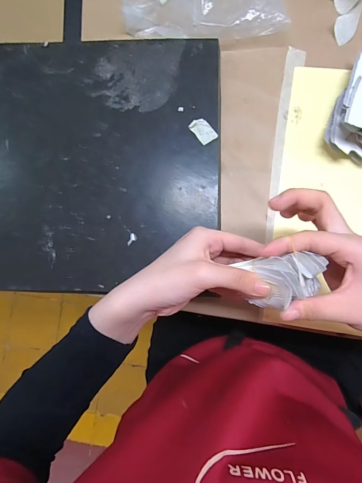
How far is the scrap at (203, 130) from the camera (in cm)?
33.4
